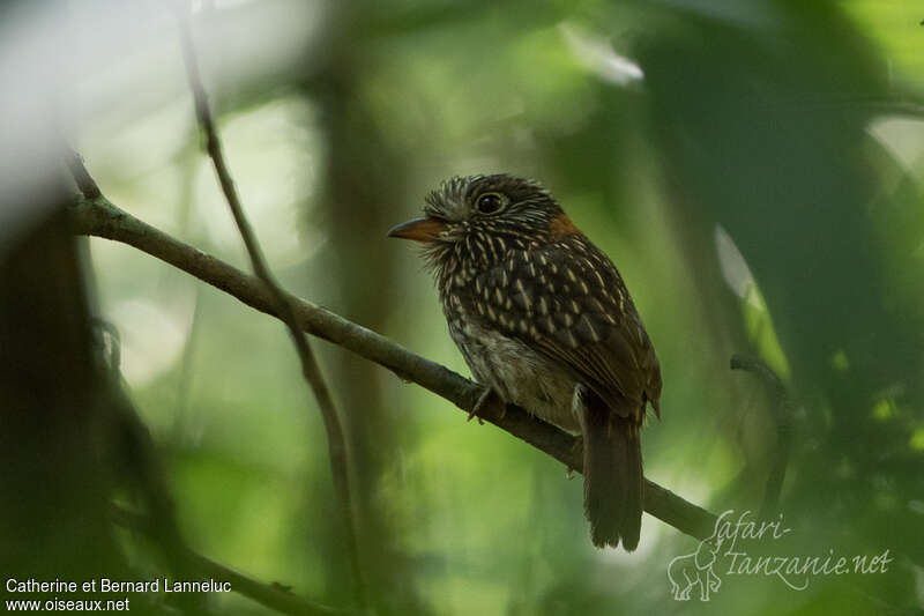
Input: How far is the spot at pixel [24, 273] from me, looking through this camera?
a. 17 cm b. 36 cm
Output: b
Input: Has the diagonal branch @ [369, 349] got more than 20 cm of space between it and the camera?
a. Yes b. No
Output: a
Input: Tell me how far into the scene the bird @ [544, 329] sits, measured from the camera.
a. 25 cm b. 87 cm c. 57 cm d. 38 cm
Output: c
